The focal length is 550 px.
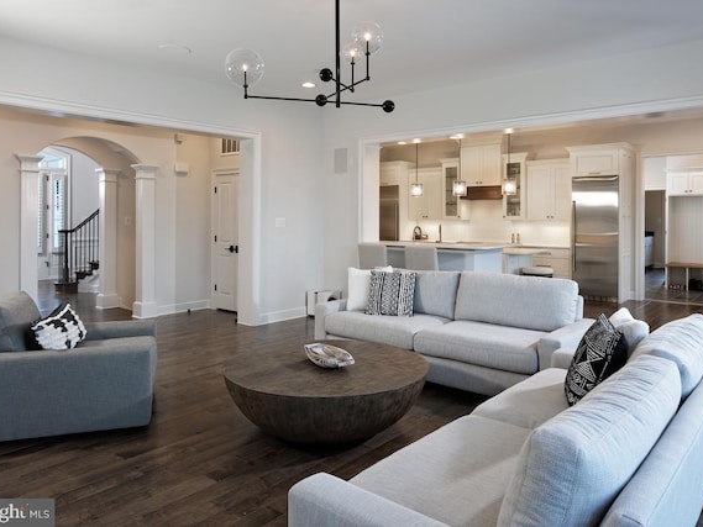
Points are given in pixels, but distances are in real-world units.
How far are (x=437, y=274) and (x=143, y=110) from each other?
347 centimetres

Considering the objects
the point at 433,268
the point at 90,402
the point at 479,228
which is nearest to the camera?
the point at 90,402

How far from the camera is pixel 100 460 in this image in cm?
292

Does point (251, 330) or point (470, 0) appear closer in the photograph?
point (470, 0)

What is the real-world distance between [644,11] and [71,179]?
11.6 metres

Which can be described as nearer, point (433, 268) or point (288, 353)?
point (288, 353)

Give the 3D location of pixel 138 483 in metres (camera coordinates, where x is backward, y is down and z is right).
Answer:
(-2.66, 1.06, -1.02)

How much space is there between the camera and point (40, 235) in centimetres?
1187

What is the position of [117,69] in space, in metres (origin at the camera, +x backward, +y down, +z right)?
(-5.51, -1.93, -2.33)

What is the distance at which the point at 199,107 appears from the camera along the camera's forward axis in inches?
243

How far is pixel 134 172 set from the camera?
8.15 m

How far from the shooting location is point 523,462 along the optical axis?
1.23 m

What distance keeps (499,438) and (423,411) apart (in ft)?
5.22

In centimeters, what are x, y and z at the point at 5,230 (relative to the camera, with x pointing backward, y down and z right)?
(-649, -39, -404)

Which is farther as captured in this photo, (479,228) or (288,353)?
(479,228)

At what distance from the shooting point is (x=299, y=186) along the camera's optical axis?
729 cm

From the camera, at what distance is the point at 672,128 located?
26.8 ft

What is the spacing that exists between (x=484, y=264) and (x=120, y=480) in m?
5.00

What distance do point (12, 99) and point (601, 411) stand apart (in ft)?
17.4

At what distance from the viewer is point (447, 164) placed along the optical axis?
10147 millimetres

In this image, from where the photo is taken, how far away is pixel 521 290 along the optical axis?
14.1 feet

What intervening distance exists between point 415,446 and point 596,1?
344 centimetres

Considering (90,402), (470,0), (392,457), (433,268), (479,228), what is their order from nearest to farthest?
1. (392,457)
2. (90,402)
3. (470,0)
4. (433,268)
5. (479,228)
